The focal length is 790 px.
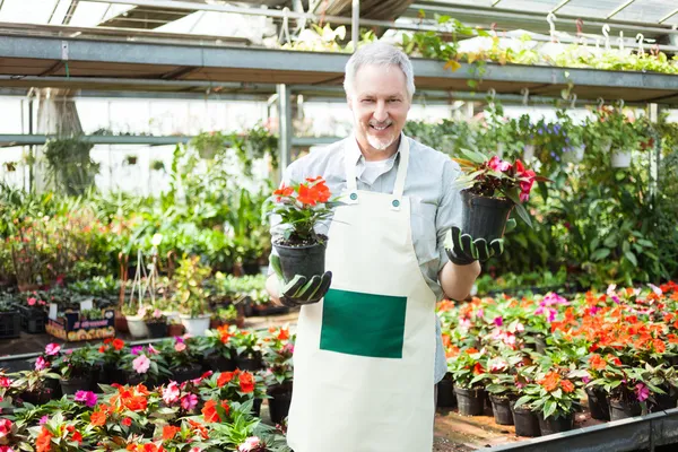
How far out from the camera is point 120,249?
7387 mm

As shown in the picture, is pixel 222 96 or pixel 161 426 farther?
pixel 222 96

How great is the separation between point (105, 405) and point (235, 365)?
1.40 meters

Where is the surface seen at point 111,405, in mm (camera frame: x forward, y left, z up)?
(3049, 882, -693)

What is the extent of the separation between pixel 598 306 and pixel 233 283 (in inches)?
121

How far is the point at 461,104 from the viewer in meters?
8.95

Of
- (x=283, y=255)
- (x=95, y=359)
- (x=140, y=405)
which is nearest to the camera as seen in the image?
(x=283, y=255)

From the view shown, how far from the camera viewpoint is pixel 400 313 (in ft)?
6.76

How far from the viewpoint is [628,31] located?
29.9 feet

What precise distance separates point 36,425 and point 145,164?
505cm

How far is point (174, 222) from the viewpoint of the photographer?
765cm

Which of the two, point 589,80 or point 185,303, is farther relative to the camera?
point 589,80

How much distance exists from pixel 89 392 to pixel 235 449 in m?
0.81

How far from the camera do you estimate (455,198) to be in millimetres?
2145

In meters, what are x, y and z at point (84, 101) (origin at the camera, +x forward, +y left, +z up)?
(7.13, 2.31, 1.13)

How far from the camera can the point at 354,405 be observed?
2043 millimetres

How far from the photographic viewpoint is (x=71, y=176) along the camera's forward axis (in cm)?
705

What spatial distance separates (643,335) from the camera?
4023mm

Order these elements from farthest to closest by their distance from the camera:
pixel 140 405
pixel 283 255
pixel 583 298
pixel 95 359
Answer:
pixel 583 298, pixel 95 359, pixel 140 405, pixel 283 255

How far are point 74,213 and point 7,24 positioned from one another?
1.71 metres

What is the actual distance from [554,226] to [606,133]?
1.20 meters

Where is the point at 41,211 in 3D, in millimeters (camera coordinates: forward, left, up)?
(6754, 2554, 121)

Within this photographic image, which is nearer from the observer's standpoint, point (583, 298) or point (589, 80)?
point (583, 298)
